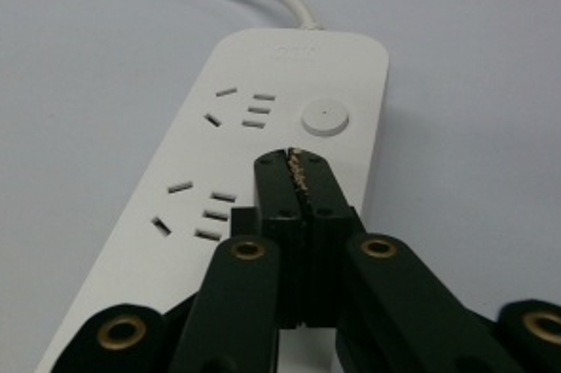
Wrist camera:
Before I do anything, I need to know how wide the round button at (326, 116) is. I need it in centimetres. 1.4 cm
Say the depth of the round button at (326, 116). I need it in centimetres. 12.8 cm
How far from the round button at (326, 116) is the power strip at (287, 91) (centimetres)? 2.0 cm
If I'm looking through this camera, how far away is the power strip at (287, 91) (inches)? 5.5 in
